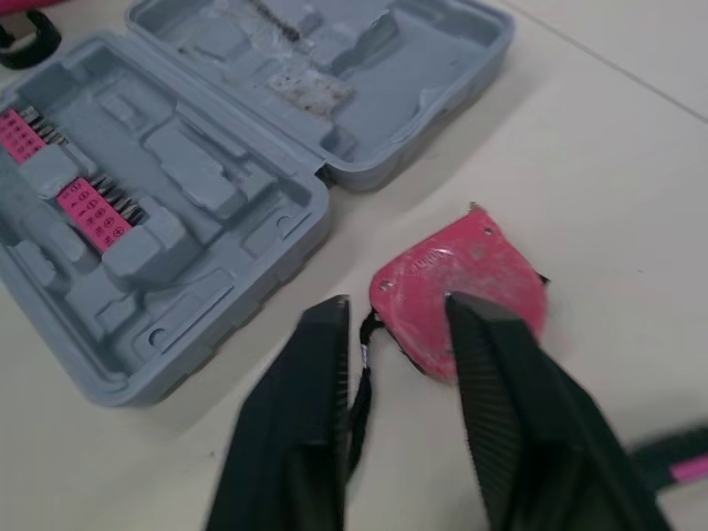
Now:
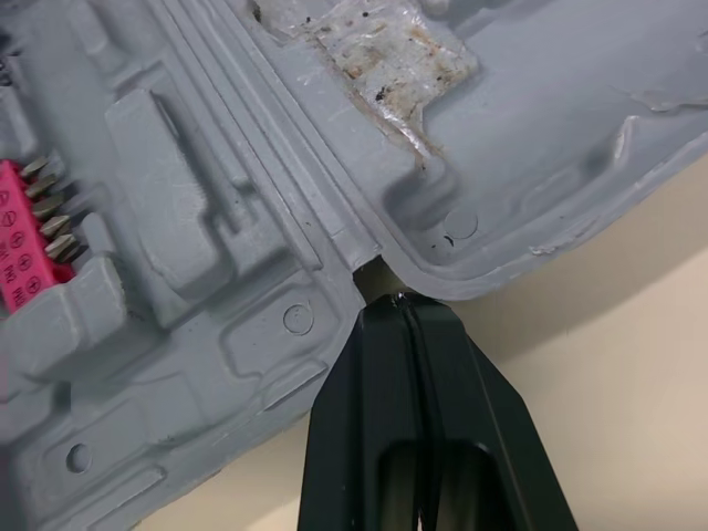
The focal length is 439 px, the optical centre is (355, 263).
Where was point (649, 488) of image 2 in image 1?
[138, 501]
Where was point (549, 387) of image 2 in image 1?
[100, 446]
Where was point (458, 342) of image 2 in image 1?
on the gripper
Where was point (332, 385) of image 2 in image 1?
on the gripper
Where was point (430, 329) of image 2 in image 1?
on the gripper
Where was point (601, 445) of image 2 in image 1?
[120, 478]
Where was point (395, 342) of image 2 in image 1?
on the gripper
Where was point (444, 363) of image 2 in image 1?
on the gripper
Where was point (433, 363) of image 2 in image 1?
on the gripper
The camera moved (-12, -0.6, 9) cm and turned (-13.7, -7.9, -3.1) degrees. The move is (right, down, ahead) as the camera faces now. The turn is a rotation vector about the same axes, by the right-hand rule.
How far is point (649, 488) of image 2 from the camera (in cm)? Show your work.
Match in image 1: (138, 501)
Lens distortion: small
With the camera's turn undone = (138, 501) rotated by (13.7, 7.9, 3.1) degrees = (216, 361)
Disparity in x = 216 - 649 = -433 px
Pixels from centre = 216 - 355 = -139 px
Depth = (focal length * move right - pixels from centre * move ahead) / disparity = (439 * (-12) - (-139) * 9) / (-433) = (-5268 - (-1251)) / (-433) = -4017 / (-433) = 9.3 cm
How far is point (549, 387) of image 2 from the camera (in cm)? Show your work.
Match in image 1: (100, 446)
Lens distortion: small
With the camera's turn undone = (100, 446) rotated by (13.7, 7.9, 3.1) degrees = (182, 314)
Disparity in x = 182 - 549 = -367 px
Pixels from centre = 182 - 355 = -173 px
Depth = (focal length * move right - pixels from centre * move ahead) / disparity = (439 * (-12) - (-173) * 9) / (-367) = (-5268 - (-1557)) / (-367) = -3711 / (-367) = 10.1 cm
